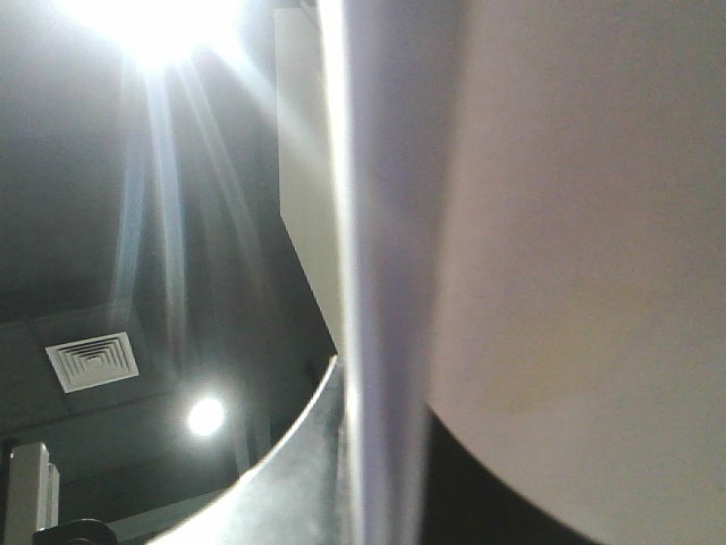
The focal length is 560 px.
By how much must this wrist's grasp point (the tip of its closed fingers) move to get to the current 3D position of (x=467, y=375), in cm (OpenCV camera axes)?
(3.7, 1.4, 8.0)

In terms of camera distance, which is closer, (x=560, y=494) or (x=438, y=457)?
(x=438, y=457)

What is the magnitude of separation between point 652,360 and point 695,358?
14 millimetres

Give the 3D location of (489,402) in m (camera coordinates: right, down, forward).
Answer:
(0.044, 0.053, 0.200)

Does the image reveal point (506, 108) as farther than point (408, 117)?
Yes

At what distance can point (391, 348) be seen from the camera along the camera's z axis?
9.22 inches

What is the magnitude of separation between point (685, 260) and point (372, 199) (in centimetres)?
13.9

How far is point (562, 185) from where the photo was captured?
200 mm

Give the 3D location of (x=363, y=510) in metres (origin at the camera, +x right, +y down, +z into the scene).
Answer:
(0.000, 0.055, 0.121)

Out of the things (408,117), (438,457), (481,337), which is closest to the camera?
(438,457)

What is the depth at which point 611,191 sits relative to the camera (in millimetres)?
198

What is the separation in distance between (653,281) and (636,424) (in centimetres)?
7.1

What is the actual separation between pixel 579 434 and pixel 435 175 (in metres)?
0.129

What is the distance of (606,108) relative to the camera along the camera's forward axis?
0.198m

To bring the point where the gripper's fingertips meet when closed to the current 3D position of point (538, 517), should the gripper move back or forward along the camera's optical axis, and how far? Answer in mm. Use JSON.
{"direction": "back", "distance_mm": 56}

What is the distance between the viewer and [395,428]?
0.086 m

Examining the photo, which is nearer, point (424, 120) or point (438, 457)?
point (438, 457)

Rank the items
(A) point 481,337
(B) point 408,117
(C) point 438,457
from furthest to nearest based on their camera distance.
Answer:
(A) point 481,337, (B) point 408,117, (C) point 438,457

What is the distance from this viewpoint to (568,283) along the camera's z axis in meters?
0.195

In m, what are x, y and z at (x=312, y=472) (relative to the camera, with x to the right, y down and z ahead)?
(-0.007, 0.029, 0.073)

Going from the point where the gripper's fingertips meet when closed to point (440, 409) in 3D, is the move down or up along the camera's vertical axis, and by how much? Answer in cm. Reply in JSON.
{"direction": "down", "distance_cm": 3.3}

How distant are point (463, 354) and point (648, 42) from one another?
124 millimetres

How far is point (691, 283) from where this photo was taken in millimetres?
194

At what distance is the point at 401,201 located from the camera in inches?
8.13

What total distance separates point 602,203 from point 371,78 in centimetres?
10.6

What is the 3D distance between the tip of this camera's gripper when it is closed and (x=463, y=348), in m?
0.089

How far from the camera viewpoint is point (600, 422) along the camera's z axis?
23.4 cm
